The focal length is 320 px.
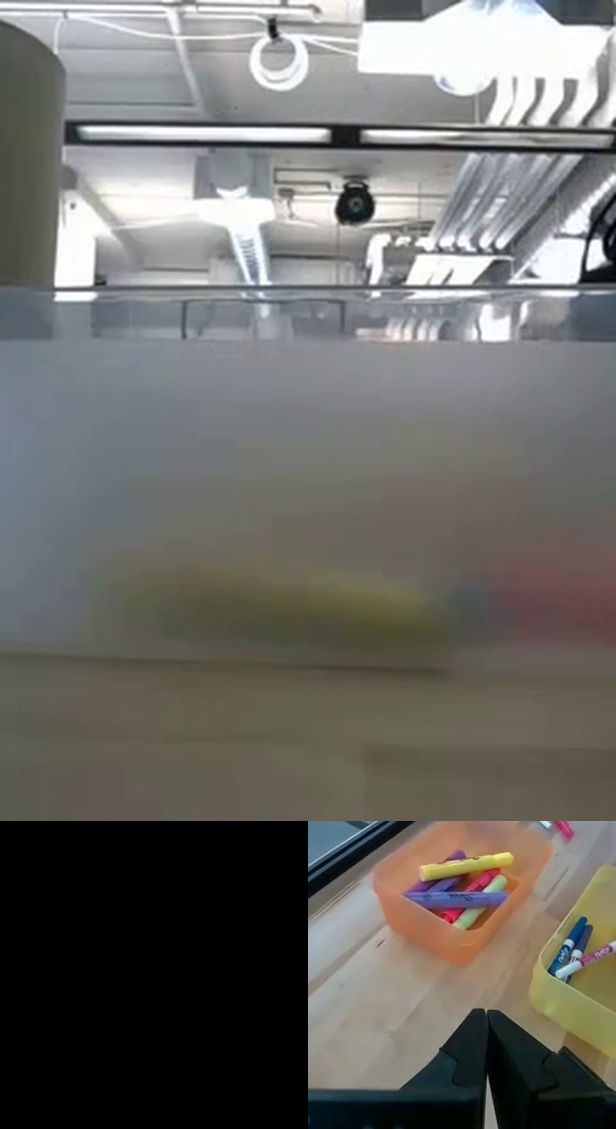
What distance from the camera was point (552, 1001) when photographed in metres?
0.291

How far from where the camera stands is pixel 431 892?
37.2 centimetres

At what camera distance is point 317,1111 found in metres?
0.034

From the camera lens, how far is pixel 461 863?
382mm

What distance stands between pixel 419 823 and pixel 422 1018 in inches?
12.57

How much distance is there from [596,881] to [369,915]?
0.260 metres

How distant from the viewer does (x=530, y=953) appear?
1.189 feet

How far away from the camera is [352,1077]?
0.879 feet

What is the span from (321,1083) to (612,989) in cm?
29.9

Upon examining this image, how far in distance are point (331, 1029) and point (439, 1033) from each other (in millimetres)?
97

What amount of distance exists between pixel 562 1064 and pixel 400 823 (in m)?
0.467

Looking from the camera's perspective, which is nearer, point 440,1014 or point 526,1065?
point 526,1065

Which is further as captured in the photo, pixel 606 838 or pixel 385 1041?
pixel 606 838

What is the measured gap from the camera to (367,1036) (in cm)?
28.8

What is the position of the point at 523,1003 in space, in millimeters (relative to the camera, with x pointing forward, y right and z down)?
(325, 62, 28)

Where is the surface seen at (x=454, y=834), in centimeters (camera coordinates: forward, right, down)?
(41.0, -1.0, -18.0)

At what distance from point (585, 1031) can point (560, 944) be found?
11.2cm

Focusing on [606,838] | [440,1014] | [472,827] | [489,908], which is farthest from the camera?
[606,838]

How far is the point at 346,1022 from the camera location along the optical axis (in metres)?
0.294

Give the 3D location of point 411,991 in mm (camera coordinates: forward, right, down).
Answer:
(319, -50, 16)

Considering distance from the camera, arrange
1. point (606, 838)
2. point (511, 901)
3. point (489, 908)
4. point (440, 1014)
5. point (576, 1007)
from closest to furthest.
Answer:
point (576, 1007), point (440, 1014), point (511, 901), point (489, 908), point (606, 838)

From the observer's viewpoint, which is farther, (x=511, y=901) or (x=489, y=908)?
(x=489, y=908)

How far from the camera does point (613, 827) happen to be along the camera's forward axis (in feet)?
1.768
